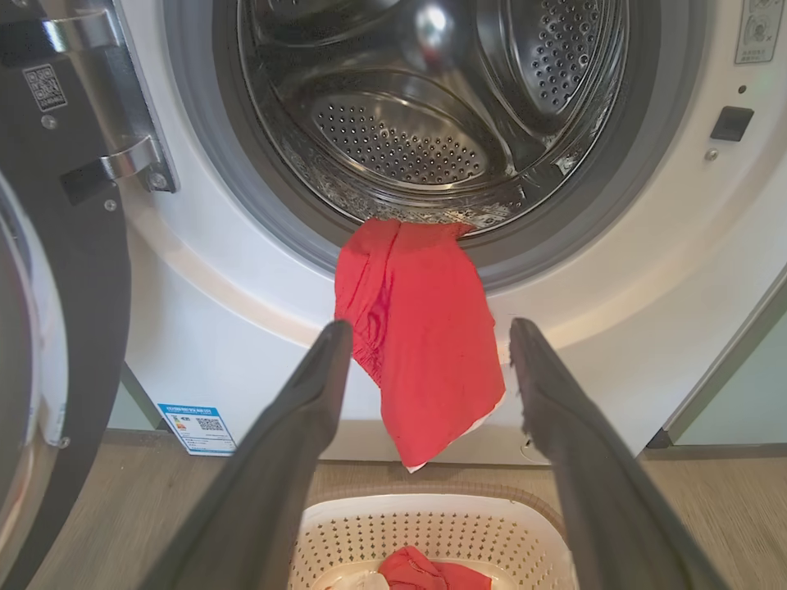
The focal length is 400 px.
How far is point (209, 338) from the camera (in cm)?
38.3
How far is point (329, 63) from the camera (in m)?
0.568
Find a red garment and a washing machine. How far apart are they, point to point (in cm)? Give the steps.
Red garment: at (410, 293), depth ≈ 34.3 cm
Washing machine: at (170, 142), depth ≈ 28.0 cm
Gap across the image ≈ 19.7 cm
Depth gap = 34.3 − 28.0 = 6.3 cm
Total distance = √(gap across the image² + depth gap²) = √(19.7² + 6.3²) = 20.7 cm
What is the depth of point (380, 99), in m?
0.605
